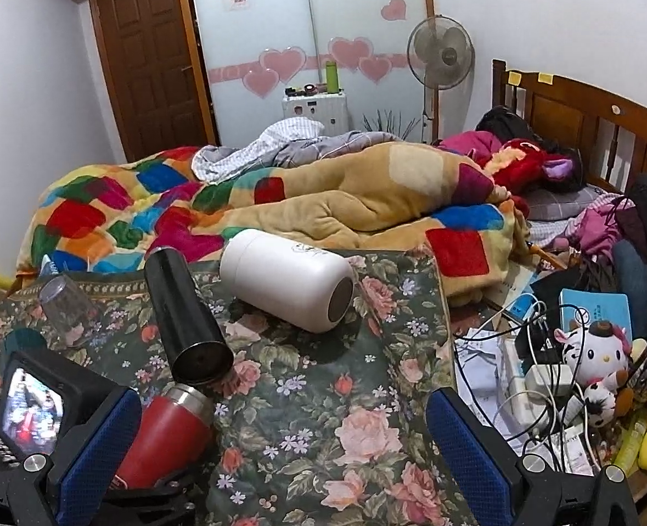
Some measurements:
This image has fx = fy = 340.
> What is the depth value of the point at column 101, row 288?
That's 54.9 centimeters.
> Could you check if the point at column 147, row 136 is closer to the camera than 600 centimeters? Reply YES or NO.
YES
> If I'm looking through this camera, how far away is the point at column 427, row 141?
It's 198.4 centimeters away.
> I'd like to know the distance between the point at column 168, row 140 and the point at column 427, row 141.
Approximately 202.7 centimeters.
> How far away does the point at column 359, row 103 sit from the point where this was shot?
Somewhere near 202.9 centimeters.
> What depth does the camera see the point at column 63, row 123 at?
Its depth is about 168.0 centimeters.
